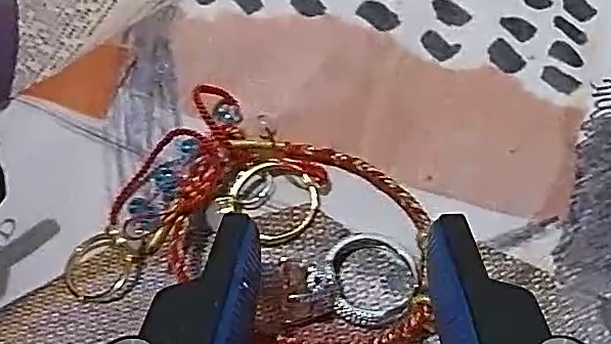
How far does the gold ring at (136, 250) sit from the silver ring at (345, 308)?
52 mm
